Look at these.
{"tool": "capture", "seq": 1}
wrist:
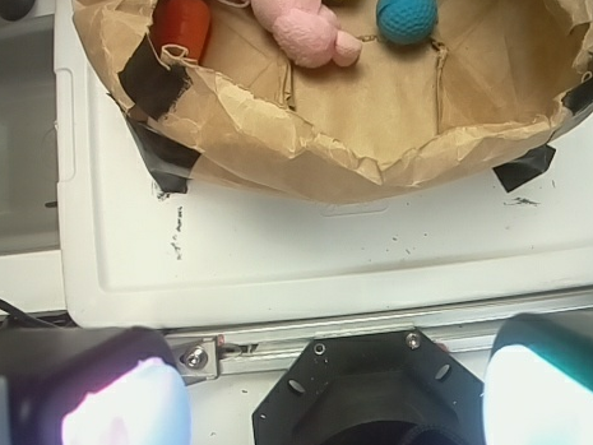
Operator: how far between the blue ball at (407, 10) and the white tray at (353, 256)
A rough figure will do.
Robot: 0.16 m.
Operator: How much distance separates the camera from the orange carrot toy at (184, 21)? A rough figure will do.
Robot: 0.27 m.
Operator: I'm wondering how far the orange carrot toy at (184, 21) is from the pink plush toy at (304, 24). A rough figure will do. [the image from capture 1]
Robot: 0.08 m.
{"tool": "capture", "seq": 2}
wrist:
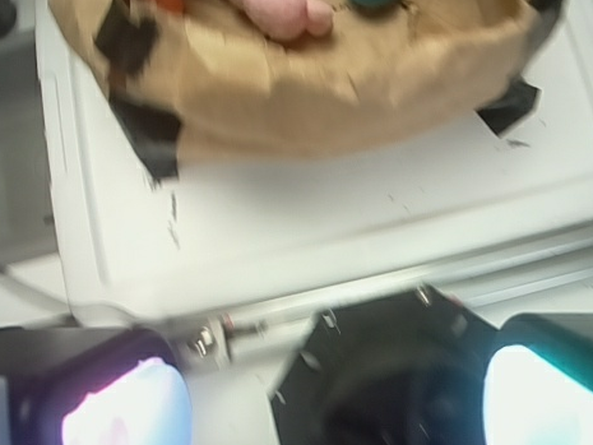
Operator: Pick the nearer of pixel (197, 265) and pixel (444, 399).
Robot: Pixel (444, 399).
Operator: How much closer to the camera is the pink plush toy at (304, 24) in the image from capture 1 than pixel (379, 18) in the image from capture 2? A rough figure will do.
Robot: 0.04 m.
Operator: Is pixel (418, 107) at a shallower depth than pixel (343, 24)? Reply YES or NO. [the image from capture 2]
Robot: YES.
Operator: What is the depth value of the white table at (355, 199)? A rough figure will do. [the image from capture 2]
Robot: 0.28 m.
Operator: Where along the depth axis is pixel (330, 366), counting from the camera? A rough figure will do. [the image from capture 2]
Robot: 0.25 m.
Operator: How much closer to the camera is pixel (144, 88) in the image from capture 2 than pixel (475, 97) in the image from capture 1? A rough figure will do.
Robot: 0.09 m.
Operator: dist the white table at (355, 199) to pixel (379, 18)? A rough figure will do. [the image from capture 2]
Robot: 0.13 m.
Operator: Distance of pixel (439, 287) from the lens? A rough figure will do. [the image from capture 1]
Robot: 0.27 m.
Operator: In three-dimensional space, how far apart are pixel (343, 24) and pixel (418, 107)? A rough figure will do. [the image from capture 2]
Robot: 0.14 m.
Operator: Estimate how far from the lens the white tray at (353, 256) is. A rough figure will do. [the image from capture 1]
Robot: 0.28 m.
